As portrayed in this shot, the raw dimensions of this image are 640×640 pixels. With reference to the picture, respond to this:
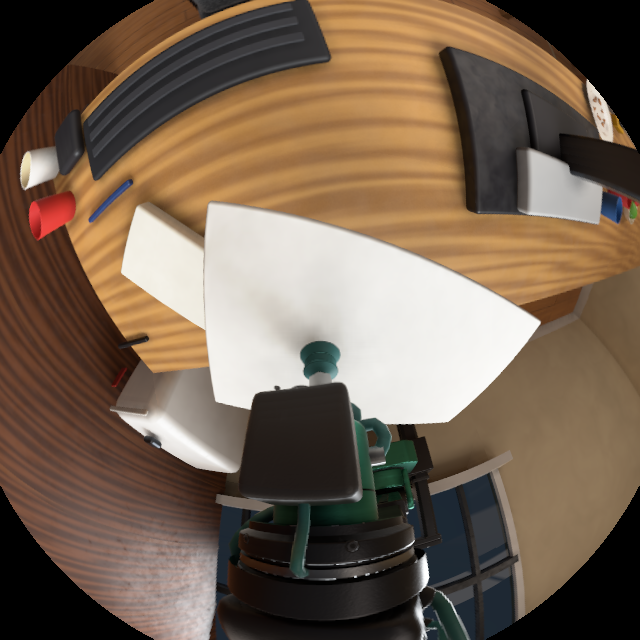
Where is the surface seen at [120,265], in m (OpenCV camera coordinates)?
(-0.397, -0.108, 0.292)

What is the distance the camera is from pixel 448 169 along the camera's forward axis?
22.6 centimetres

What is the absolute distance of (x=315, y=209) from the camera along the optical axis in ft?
0.893

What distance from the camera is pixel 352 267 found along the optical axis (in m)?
0.098

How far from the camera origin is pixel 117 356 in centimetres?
60.3

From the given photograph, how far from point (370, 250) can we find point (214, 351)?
0.111 metres

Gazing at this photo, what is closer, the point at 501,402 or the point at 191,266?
the point at 191,266

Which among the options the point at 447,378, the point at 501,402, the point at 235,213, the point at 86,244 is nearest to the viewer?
the point at 235,213

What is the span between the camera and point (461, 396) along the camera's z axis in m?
0.177

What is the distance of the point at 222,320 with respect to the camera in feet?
0.374

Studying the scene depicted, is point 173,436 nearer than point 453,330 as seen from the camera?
No

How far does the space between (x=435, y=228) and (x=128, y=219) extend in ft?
1.697

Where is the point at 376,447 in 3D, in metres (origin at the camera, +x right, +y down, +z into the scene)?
(0.023, 0.053, 0.077)

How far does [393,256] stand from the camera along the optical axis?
9.4 centimetres

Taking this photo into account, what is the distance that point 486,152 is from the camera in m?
0.174

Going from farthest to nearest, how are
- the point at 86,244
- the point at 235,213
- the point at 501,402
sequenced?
the point at 501,402, the point at 86,244, the point at 235,213

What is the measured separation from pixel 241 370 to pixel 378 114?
0.335 m

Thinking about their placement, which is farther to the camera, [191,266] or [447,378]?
[191,266]

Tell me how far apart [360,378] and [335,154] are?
26.9 cm

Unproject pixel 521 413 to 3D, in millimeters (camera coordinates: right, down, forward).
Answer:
(1420, 659, 954)

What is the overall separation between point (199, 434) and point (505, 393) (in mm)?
1876

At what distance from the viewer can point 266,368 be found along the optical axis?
13.8cm

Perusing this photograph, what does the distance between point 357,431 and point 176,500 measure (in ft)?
3.951
